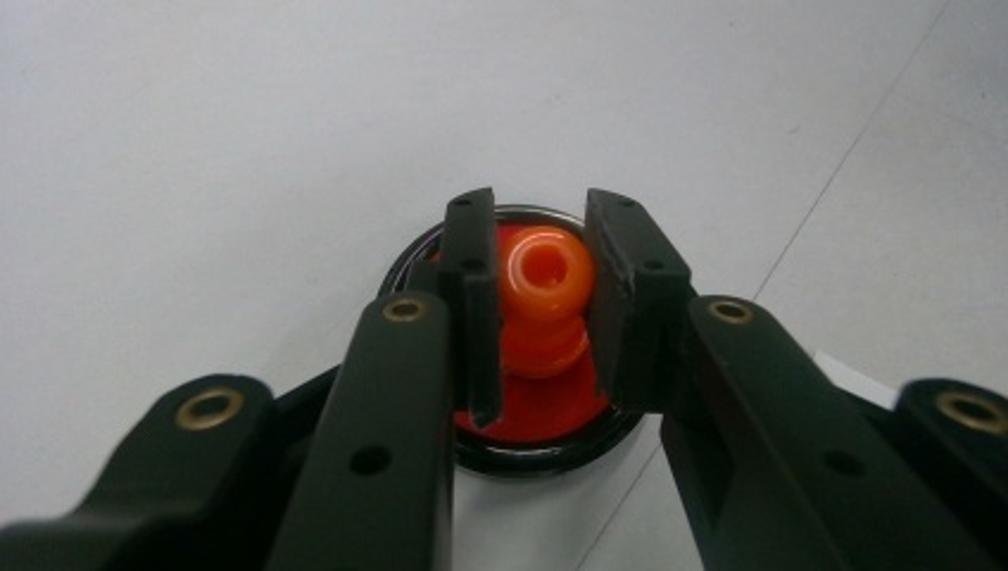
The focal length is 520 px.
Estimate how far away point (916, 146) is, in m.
0.17
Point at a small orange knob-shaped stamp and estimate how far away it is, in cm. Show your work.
Pixel: (547, 267)
Opposite edges: (546, 227), (546, 377)
Span in the image = 377 − 227 = 150 px
Real span ≈ 3.0 cm
Depth = focal length × real span / span in the image = 520 × 3.0 / 150 = 10.4 cm
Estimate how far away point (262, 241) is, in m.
0.14
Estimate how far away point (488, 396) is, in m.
0.08
